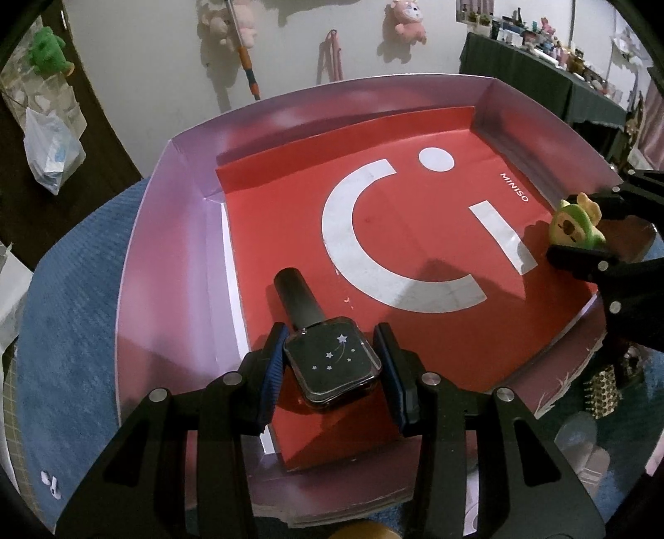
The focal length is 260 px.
How far does point (511, 112) lie from the point of view of this shot, in centimeters? Round it.

17

Which object has the greater depth, the pink cardboard box seen at (182, 216) or point (302, 311)?

pink cardboard box seen at (182, 216)

From where this photo was taken, how far away is the red MINISO liner seen at (415, 231), in centimeters? Round it.

16

Estimate depth: the black square smartwatch seen at (332, 360). Use centimeters. Round it.

10

Determine whether point (460, 141) or point (377, 421) is closer to the camera.

point (377, 421)

